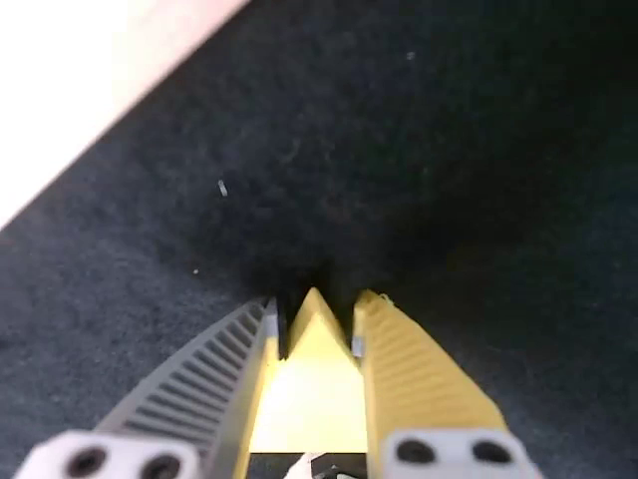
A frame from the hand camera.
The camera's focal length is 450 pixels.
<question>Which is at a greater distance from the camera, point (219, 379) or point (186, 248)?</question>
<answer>point (186, 248)</answer>
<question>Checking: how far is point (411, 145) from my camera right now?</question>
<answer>10.5 centimetres</answer>
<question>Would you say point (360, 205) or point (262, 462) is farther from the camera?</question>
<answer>point (262, 462)</answer>
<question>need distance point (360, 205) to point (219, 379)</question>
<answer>5.3 centimetres</answer>
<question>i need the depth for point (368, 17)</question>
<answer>8.9 centimetres</answer>
